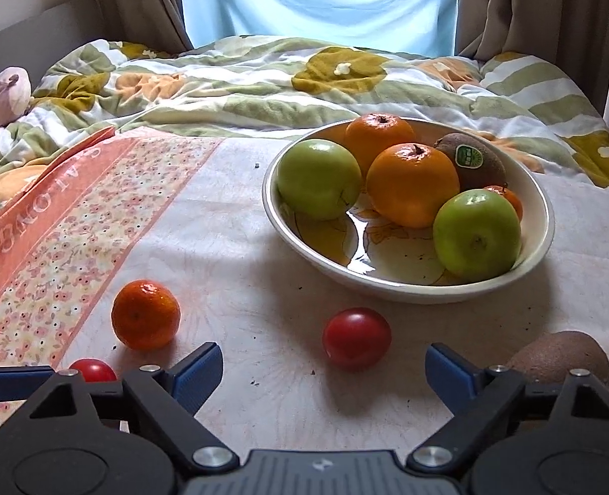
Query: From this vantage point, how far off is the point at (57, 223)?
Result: approx. 292 millimeters
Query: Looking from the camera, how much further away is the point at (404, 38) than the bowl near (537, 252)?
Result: approx. 1084 millimeters
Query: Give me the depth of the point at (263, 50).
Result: approx. 1076 millimeters
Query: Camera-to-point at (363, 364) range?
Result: approx. 168 millimeters
